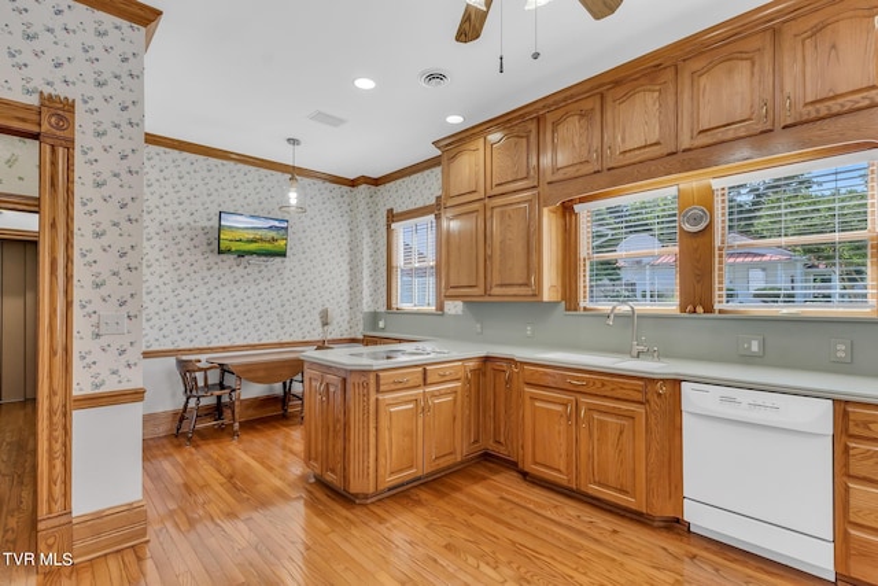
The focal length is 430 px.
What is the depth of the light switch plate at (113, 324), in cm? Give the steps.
Edges: (98, 324), (128, 324)
Actual size ≈ 16.1 cm
Size in the image = 128 − 98 = 30 px
Distance from the camera = focal length × actual size ÷ size in the image = 430 × 16.1 ÷ 30 = 230.8 cm
